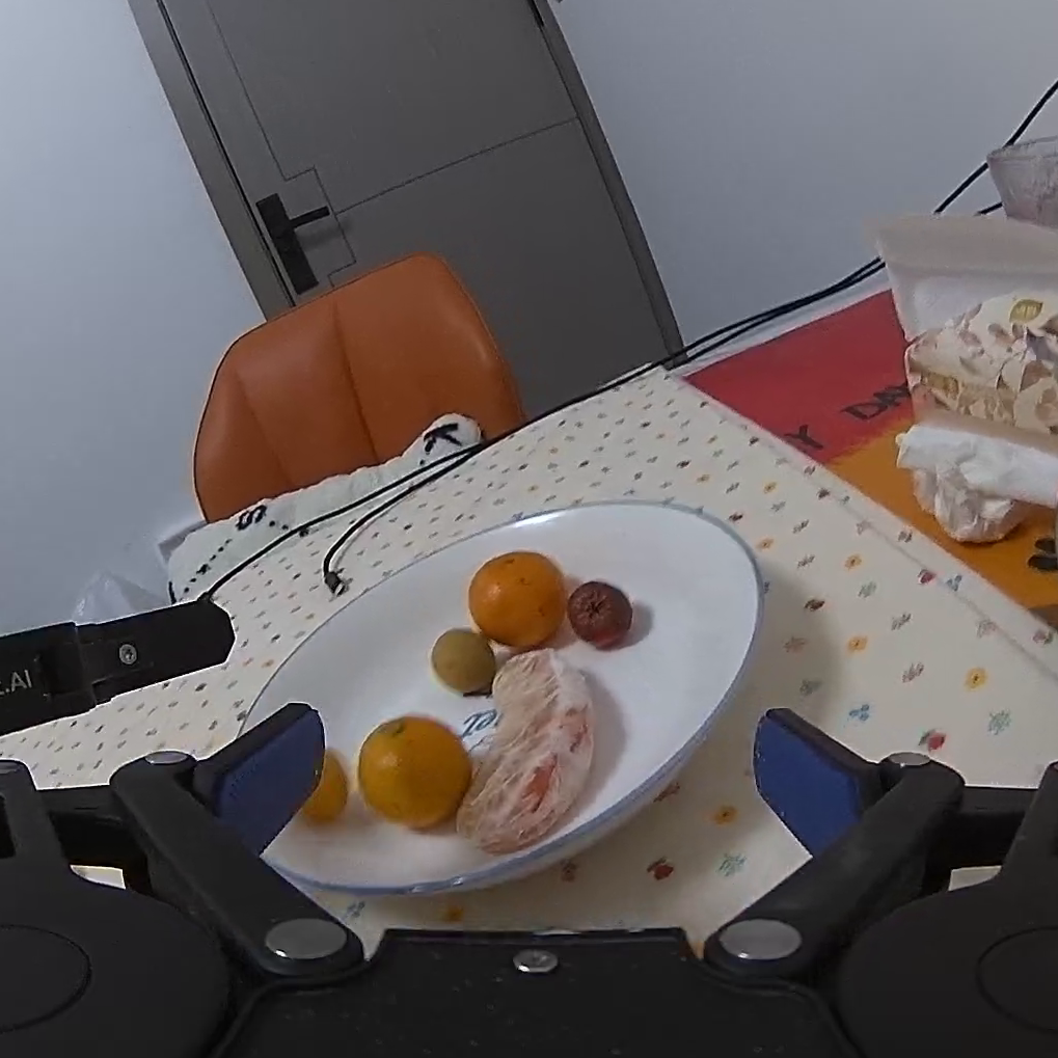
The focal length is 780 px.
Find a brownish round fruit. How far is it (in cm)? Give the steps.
Position in the image: (602, 615)
Opposite edges: (570, 597), (629, 630)
Apparent size = √((629 − 570)² + (630 − 597)²) = 68 px
Actual size ≈ 2.6 cm
Depth = focal length × actual size / apparent size = 780 × 2.6 / 68 = 29.8 cm
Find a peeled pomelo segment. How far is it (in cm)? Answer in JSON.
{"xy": [533, 769], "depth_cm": 22.7}
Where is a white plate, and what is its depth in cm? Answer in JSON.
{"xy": [688, 572], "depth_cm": 29.2}
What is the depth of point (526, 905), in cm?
21.3
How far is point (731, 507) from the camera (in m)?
0.374
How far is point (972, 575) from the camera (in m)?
0.248
